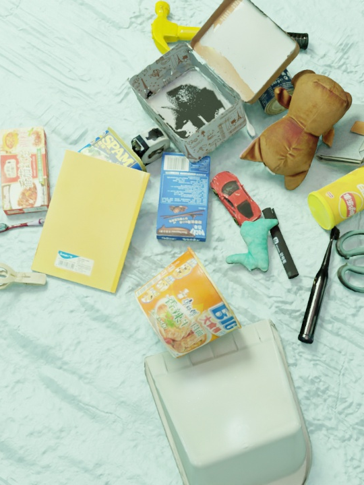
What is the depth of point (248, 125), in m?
1.118
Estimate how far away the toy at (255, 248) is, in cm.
104.2
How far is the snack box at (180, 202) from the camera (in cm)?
106.7
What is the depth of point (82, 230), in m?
1.006
